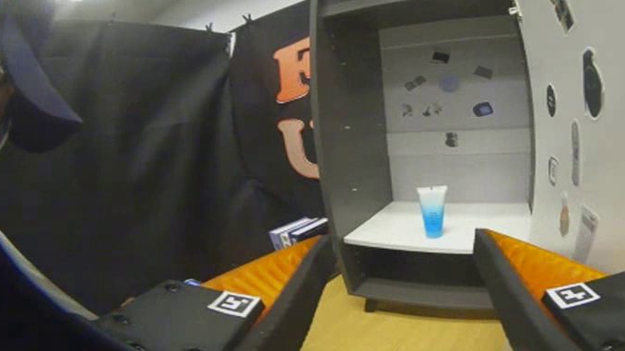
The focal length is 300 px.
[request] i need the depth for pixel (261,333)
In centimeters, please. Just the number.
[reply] 7.9
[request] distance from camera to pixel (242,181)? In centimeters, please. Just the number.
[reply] 118.0
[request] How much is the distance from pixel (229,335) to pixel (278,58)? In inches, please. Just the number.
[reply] 44.2
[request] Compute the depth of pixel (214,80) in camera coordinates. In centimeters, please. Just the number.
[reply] 120.5
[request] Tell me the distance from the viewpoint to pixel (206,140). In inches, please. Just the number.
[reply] 46.5
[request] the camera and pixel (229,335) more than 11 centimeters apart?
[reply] no
